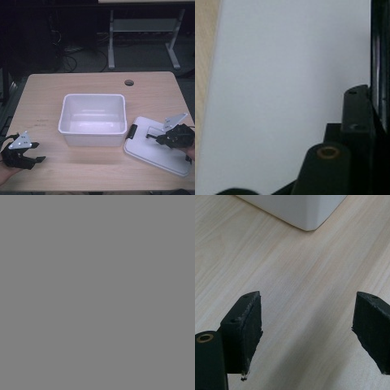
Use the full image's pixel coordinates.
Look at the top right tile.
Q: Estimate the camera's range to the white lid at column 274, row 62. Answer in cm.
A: 13.9
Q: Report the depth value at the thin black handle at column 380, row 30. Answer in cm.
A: 9.1
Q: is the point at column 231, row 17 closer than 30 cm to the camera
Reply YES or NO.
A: YES.
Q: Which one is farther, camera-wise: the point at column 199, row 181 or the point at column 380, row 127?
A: point at column 199, row 181
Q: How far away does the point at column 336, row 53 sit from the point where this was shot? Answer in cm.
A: 13.6
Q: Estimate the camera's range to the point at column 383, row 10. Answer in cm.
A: 9.0
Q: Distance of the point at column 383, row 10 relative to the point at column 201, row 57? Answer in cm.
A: 11.7
